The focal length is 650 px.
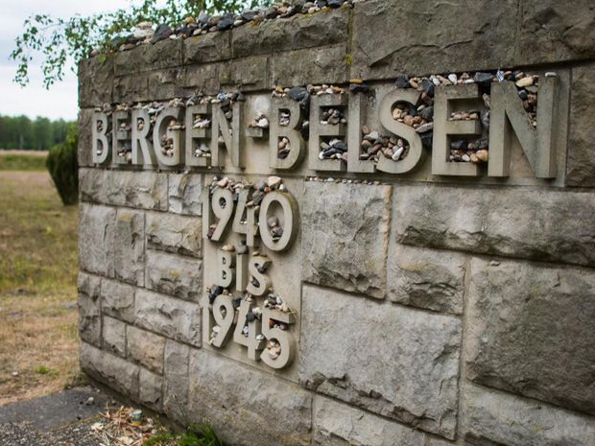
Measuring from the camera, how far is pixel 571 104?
215 centimetres

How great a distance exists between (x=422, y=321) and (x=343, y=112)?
974mm

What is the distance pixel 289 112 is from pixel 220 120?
0.56 m

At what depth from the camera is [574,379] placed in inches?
85.3

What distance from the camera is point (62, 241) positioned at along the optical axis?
12177mm

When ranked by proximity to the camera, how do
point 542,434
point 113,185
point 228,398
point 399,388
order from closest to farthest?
1. point 542,434
2. point 399,388
3. point 228,398
4. point 113,185

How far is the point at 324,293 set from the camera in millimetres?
3000

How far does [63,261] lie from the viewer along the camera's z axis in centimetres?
1018

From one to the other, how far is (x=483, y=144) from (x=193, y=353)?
2.19m

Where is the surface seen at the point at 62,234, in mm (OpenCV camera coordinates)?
(-4807, 237, 13062)

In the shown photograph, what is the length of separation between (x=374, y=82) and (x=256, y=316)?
1343mm

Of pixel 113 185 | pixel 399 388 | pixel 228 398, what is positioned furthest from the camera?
pixel 113 185

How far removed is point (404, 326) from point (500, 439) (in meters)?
0.55

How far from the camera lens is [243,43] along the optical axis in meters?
3.34

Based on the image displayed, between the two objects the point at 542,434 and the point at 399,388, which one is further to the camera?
the point at 399,388

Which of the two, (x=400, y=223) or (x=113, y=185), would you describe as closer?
(x=400, y=223)

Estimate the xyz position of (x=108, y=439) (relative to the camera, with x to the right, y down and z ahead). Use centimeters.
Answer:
(-115, 132, 392)

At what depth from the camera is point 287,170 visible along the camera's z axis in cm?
314

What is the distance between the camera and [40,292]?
27.0 ft

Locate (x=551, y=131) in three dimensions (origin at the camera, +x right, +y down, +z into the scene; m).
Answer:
(0.84, -0.30, 2.17)

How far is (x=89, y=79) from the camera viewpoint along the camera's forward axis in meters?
4.62

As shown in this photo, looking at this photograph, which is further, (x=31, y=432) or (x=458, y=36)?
(x=31, y=432)

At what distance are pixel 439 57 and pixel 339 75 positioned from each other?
1.68ft
